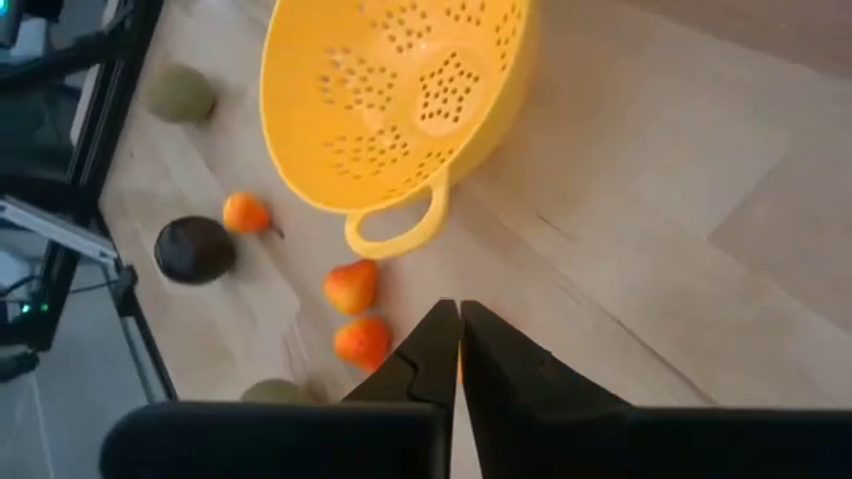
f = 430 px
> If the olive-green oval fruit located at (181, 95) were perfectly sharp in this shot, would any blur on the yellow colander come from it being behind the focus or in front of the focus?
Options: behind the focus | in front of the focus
in front of the focus
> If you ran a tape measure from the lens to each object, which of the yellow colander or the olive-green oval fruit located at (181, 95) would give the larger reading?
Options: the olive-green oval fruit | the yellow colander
the olive-green oval fruit
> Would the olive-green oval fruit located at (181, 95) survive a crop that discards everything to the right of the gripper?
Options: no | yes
yes
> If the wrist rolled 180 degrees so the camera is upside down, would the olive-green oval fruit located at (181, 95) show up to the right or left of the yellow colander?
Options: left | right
right
